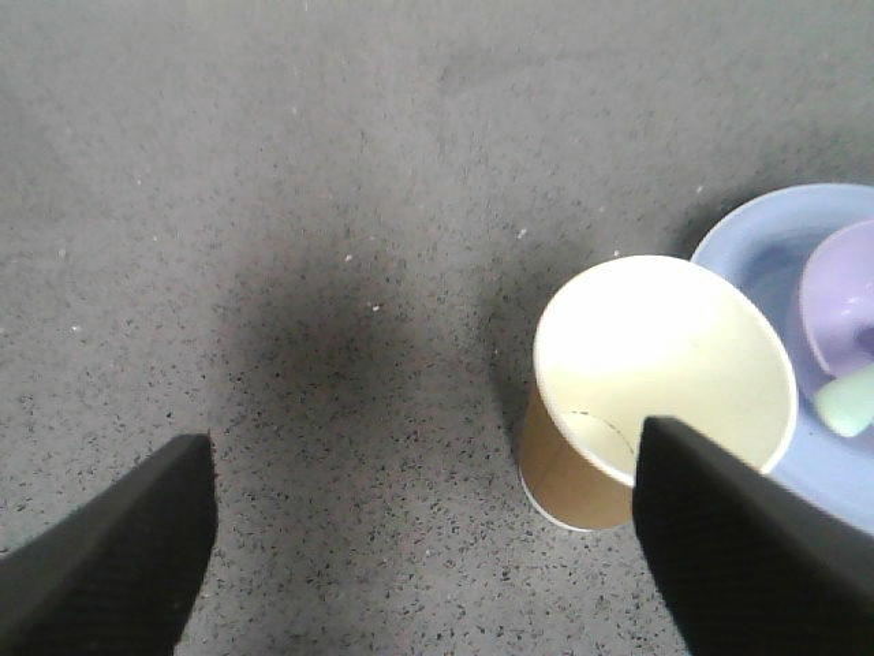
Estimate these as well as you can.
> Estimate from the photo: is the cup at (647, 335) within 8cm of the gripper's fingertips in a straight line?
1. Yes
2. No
2
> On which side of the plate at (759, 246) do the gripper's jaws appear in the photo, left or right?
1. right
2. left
2
